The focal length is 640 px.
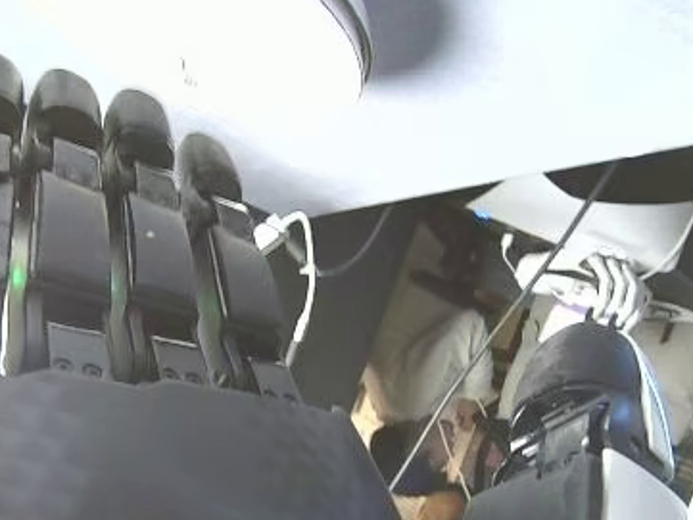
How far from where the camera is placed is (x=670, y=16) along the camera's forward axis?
0.257 m

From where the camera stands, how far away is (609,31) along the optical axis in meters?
0.276

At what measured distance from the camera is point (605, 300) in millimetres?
912

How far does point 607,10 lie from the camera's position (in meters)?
0.265

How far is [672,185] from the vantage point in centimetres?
86.7

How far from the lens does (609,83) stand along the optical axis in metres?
0.307

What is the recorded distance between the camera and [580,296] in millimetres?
953
